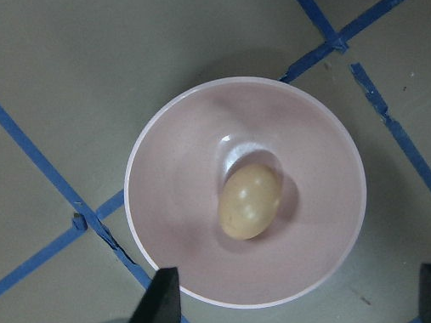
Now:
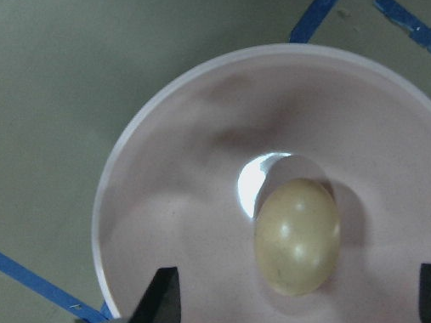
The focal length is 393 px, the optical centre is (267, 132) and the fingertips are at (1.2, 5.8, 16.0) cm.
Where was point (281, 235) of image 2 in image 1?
[240, 196]
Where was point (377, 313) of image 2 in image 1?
[285, 263]
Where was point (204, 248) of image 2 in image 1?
[186, 189]
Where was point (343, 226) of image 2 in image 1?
[282, 204]
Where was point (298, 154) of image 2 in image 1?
[267, 149]
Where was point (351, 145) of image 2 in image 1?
[303, 153]
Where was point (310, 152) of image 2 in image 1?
[276, 150]
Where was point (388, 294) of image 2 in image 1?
[296, 254]
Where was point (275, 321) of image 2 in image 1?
[217, 251]
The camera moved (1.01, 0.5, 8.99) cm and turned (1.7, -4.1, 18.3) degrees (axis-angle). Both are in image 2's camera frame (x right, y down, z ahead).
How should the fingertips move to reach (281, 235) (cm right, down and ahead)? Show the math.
Same point in image 1: (240, 196)
Lens distortion: small
Corrected for the turn = (240, 196) rotated by (-1.7, 4.1, -18.3) degrees = (291, 209)
Disparity in y = 209 - 235 = -26 px
Pixels from centre = 209 - 132 = 77 px
Depth = (focal length · move down - pixels from centre · move ahead) / disparity = (393 · 0.5 - 77 · 8.99) / (-26) = (196.5 - 692.23) / (-26) = -495.73 / (-26) = 19.1 cm
Right of the camera = (x - centre x) · depth / focal length = (281 - 267) · 19.1 / 393 = 0.7 cm
Down from the camera = (y - centre y) · depth / focal length = (235 - 132) · 19.1 / 393 = 5.0 cm
From the fingertips = (right, down, depth) - fingertips = (0.7, 5.0, 19.1) - (1.2, 5.8, 16.0) = (-0.5, -0.8, 3.1) cm
If I closed now, would that point be between the fingertips? no
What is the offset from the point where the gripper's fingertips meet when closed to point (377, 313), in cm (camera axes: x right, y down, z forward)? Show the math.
Same point in image 1: (285, 263)
Lens distortion: small
Corrected for the turn = (285, 263) rotated by (-1.7, 4.1, -18.3) degrees = (356, 260)
Disparity in y = 260 - 313 = -53 px
Pixels from centre = 260 - 132 = 128 px
Depth = (focal length · move down - pixels from centre · move ahead) / disparity = (393 · 0.5 - 128 · 8.99) / (-53) = (196.5 - 1150.72) / (-53) = -954.22 / (-53) = 18.0 cm
Right of the camera = (x - centre x) · depth / focal length = (377 - 267) · 18.0 / 393 = 5.0 cm
Down from the camera = (y - centre y) · depth / focal length = (313 - 132) · 18.0 / 393 = 8.3 cm
From the fingertips = (right, down, depth) - fingertips = (5.0, 8.3, 18.0) - (1.2, 5.8, 16.0) = (3.8, 2.5, 2.0) cm
If I closed now, would that point be between the fingertips? no
